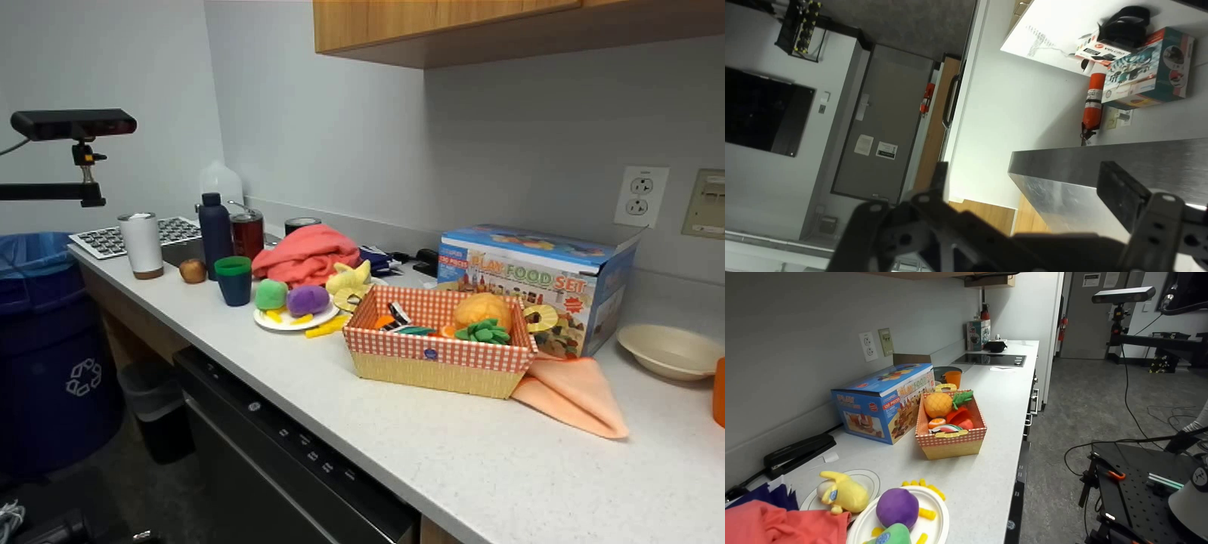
1. The flat grey door located at 883,117 vs the red cylindrical fire extinguisher located at 1092,100: is the first one farther from the camera? True or false?
True
2. Camera distance of the teal-and-white printed cardboard box located at 1151,71?
1.05 metres
3. Find the depth of pixel 1086,63.
1.37 metres
